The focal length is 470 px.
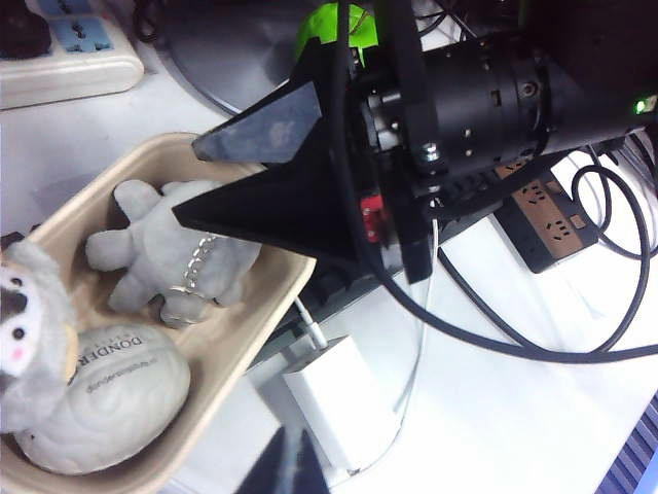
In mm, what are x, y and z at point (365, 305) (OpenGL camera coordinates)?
(22, -45, -365)

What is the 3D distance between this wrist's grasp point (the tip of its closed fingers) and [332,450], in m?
0.20

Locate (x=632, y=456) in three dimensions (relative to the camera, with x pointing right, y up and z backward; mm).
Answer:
(254, -179, -402)

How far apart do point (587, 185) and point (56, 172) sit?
54.5cm

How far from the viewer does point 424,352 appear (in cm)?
36.7

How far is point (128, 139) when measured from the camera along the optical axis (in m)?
0.35

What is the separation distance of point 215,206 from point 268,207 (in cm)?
2.2

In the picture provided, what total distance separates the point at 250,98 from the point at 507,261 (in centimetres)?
28.2

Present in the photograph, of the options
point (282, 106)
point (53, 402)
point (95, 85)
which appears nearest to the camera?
point (53, 402)

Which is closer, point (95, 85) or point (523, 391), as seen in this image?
point (95, 85)

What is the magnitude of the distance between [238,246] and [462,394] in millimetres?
226

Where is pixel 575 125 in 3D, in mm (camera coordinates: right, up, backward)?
(94, 49, -186)

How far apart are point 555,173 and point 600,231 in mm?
83

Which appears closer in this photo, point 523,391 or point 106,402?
point 106,402

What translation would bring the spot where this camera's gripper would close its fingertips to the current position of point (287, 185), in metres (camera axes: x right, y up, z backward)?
(-0.010, 0.062, -0.081)

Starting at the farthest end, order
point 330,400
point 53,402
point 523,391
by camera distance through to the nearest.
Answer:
point 523,391 > point 330,400 > point 53,402

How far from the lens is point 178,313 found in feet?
0.80

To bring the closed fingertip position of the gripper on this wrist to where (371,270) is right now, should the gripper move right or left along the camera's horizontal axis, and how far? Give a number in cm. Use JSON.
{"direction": "right", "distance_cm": 2.2}

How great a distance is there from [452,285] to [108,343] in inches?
11.29

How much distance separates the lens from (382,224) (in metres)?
0.17

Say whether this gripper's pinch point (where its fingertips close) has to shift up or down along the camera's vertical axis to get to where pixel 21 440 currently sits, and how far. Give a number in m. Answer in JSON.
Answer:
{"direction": "down", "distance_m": 0.038}

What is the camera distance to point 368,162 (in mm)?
157

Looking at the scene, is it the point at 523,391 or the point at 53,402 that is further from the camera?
the point at 523,391

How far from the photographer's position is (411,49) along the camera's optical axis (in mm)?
161

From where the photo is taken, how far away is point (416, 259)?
0.527ft

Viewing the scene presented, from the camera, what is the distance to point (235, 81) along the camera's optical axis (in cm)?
40.7

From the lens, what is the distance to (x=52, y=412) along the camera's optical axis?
0.592 feet
